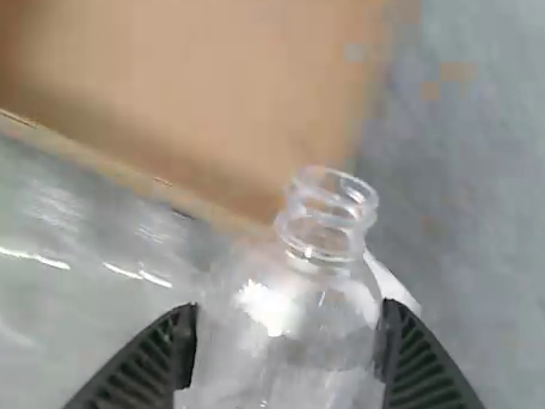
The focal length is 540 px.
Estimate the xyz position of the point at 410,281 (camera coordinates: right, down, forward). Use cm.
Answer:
(6.9, 3.8, 26.3)

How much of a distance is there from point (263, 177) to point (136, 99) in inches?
2.77

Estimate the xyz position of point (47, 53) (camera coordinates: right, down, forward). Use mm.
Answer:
(-104, -70, 260)

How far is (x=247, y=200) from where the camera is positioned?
26.4 centimetres

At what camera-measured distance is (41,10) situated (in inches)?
10.35

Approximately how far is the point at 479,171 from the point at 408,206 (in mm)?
48

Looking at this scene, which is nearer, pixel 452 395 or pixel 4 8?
pixel 452 395

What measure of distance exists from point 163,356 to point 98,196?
6.09 inches

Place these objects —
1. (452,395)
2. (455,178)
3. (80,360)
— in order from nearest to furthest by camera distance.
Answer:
(452,395) < (80,360) < (455,178)

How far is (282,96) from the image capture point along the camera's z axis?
27.9cm

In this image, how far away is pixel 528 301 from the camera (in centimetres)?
27.2

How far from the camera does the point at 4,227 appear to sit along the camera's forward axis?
0.242 meters

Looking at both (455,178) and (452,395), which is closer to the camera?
(452,395)

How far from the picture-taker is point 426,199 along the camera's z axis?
0.915 ft

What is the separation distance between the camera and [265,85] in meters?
0.278

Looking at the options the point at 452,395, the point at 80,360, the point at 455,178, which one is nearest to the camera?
the point at 452,395

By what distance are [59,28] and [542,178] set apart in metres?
0.260

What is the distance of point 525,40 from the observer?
30.9 centimetres

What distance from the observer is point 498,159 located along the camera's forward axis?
0.959ft

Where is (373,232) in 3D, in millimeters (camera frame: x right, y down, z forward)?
(51, 14, 267)

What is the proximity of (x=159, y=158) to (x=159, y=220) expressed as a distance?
0.099 feet

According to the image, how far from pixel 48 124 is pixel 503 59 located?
242mm

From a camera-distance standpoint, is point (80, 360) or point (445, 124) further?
point (445, 124)
